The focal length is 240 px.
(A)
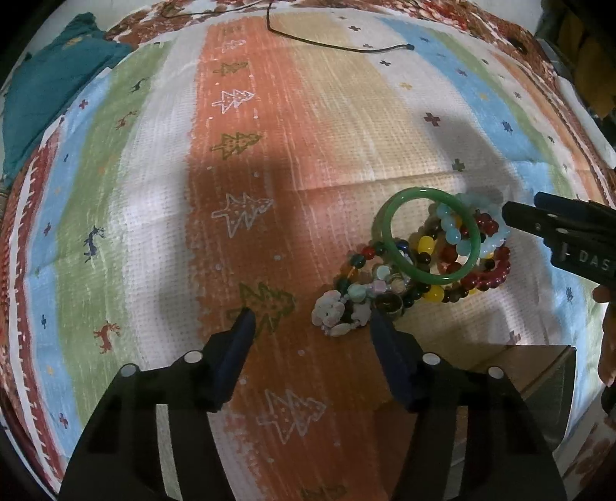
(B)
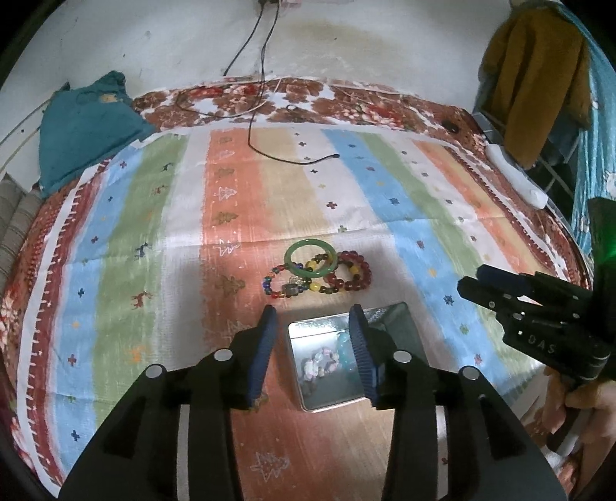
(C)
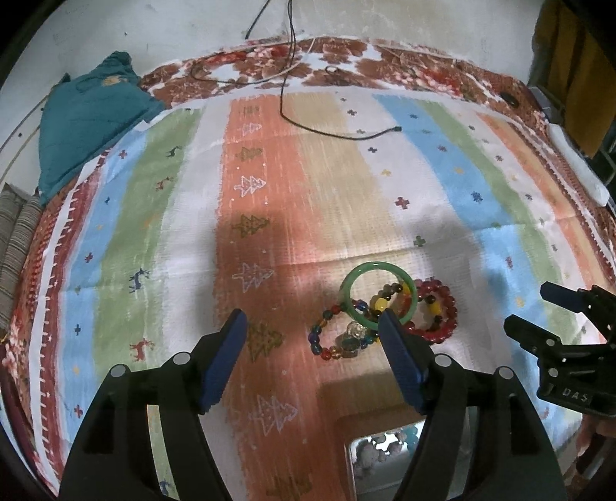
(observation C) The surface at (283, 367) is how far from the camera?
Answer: The surface at (283, 367) sits 7.6 inches from the camera.
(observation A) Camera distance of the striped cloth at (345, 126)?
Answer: From the lens, the striped cloth at (345, 126) is about 7.2 inches away.
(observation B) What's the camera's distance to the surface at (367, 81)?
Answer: The estimated depth of the surface at (367, 81) from the camera is 33.1 inches.
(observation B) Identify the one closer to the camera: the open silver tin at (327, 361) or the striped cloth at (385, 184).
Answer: Looking at the open silver tin at (327, 361) and the striped cloth at (385, 184), what sits nearer the lens is the open silver tin.
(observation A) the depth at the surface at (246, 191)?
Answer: From the lens, the surface at (246, 191) is about 6.3 inches away.
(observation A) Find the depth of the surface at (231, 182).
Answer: From the lens, the surface at (231, 182) is about 6.3 inches away.
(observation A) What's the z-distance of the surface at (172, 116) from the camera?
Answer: The distance from the camera to the surface at (172, 116) comes out to 7.0 inches.
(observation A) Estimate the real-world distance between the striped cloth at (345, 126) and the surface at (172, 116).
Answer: Straight-line distance, the striped cloth at (345, 126) to the surface at (172, 116): 6.8 inches.
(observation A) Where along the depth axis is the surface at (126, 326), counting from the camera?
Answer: The estimated depth of the surface at (126, 326) from the camera is 5.1 inches.
